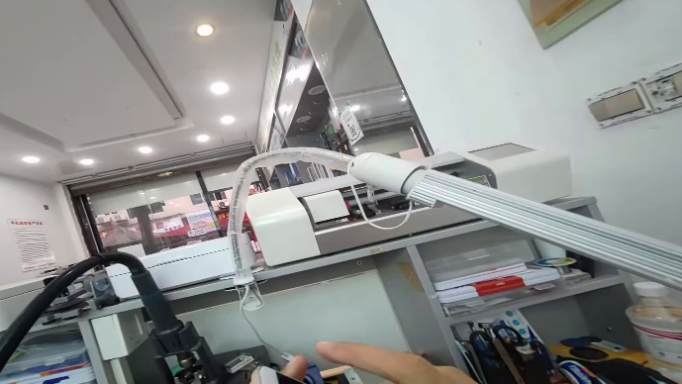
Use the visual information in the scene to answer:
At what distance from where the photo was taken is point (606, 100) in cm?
74.5

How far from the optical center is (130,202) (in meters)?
5.387

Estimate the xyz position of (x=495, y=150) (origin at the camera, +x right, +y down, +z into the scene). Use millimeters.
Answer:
(260, -94, 652)

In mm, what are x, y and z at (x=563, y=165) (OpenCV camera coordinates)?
(345, -53, 620)

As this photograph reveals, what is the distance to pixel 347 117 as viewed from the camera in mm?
1203

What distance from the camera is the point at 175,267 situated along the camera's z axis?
0.432 meters

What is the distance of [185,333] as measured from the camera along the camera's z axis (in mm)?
413

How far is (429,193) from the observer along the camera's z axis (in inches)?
10.65

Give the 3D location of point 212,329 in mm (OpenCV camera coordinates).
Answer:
(-258, 374, 584)

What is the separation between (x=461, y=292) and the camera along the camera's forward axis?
0.553m

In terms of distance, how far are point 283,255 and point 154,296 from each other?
0.677ft

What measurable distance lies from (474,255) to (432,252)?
0.226 feet

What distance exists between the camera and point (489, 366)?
0.510 m

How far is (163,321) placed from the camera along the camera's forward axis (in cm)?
40.0
